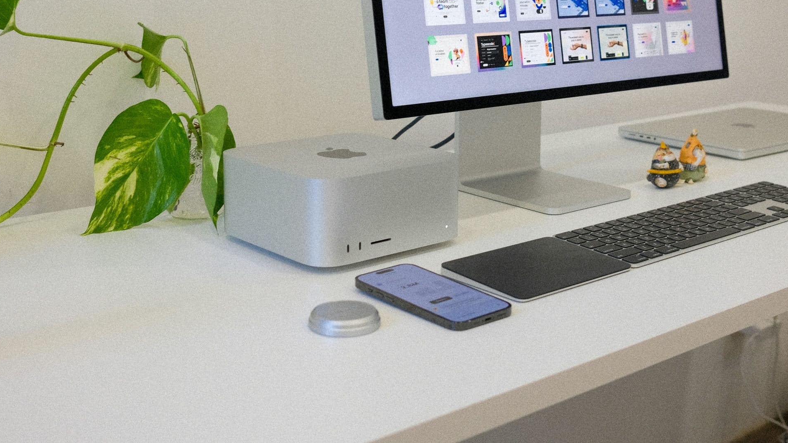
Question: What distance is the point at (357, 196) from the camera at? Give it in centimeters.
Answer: The camera is 126.8 cm from the point at (357, 196).

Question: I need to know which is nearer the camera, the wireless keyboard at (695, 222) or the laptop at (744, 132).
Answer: The wireless keyboard, I think.

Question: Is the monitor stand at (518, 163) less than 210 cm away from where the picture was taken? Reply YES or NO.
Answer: YES

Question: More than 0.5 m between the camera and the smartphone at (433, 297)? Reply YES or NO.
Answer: YES

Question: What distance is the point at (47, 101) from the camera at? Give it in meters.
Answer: It's about 1.508 m away.

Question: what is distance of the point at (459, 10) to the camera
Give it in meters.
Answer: About 1.434 m.

